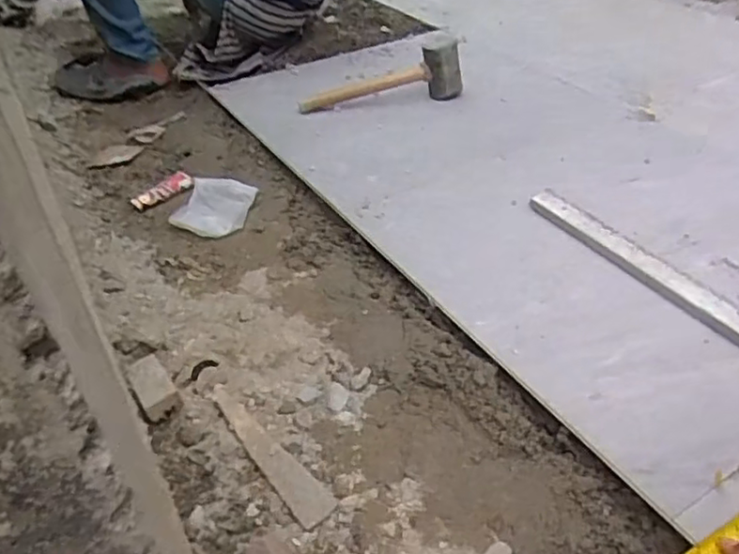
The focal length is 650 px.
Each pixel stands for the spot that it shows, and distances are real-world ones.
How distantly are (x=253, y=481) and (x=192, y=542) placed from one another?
0.083 metres

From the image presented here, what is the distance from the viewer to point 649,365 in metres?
0.677

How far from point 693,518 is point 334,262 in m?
0.530

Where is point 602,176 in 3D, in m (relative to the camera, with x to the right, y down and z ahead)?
(0.361, -0.157, 0.994)

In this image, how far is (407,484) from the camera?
2.108ft

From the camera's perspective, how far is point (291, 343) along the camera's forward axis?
2.584 feet

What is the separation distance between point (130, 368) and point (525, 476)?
0.443m

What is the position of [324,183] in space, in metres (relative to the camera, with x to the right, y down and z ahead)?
(-0.068, -0.142, 0.995)

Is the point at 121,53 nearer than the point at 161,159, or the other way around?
the point at 161,159

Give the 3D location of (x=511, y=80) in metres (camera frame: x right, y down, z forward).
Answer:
(0.276, -0.382, 1.256)

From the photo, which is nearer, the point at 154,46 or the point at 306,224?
the point at 306,224

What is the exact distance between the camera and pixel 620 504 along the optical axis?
0.591 meters

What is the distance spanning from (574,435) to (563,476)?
4.2 cm

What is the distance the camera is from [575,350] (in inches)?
27.52

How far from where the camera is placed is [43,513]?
181 mm

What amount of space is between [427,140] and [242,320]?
0.474 meters

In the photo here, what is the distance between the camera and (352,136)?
110.8 cm

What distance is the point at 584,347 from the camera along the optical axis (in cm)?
70.1

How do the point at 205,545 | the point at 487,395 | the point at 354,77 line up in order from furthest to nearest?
1. the point at 354,77
2. the point at 487,395
3. the point at 205,545

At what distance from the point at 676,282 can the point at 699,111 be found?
1.782ft

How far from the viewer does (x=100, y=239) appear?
96.0 centimetres

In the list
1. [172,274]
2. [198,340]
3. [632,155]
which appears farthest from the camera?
[632,155]
